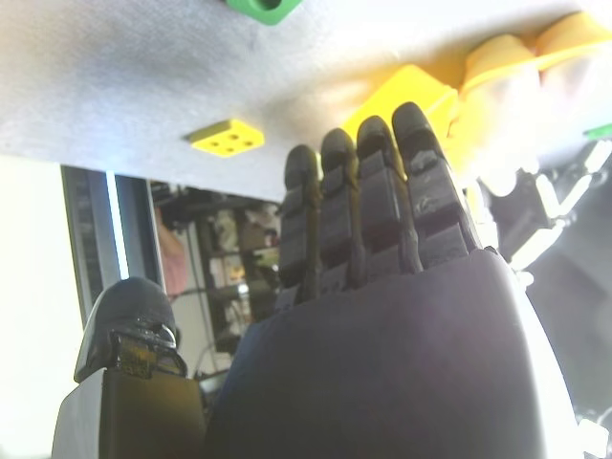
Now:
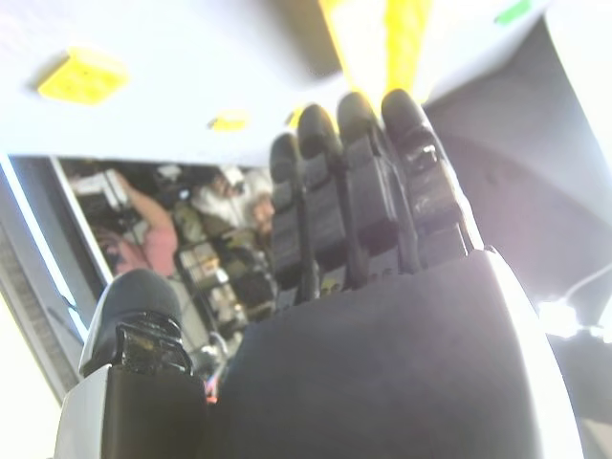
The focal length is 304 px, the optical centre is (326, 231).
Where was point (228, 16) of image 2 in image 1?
[334, 113]
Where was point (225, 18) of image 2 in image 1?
[331, 113]
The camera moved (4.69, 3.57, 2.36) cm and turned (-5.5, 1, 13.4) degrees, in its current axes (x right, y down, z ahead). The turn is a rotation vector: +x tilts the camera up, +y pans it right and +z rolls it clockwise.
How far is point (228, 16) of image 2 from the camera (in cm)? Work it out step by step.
Match in image 1: (334, 113)
Lens distortion: too large to triangulate
Depth ~ 20.5 cm
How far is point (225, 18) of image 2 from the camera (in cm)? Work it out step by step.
Match in image 1: (331, 113)
Lens distortion: too large to triangulate
Depth ~ 20.6 cm
